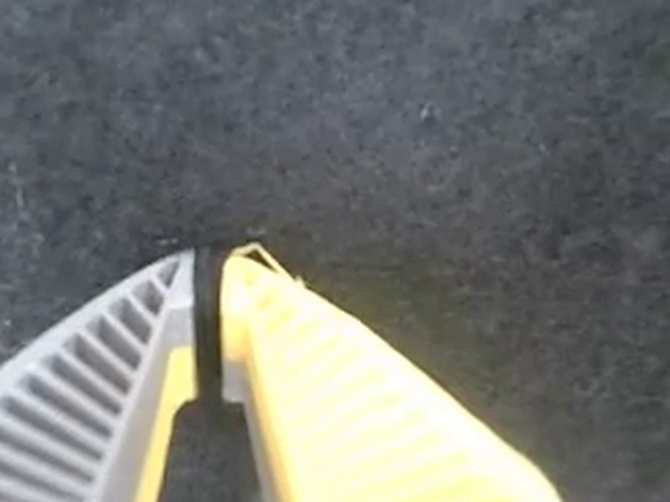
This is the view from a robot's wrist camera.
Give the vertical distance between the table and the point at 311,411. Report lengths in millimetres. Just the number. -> 25
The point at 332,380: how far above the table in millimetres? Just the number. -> 22
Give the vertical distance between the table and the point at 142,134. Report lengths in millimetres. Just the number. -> 0
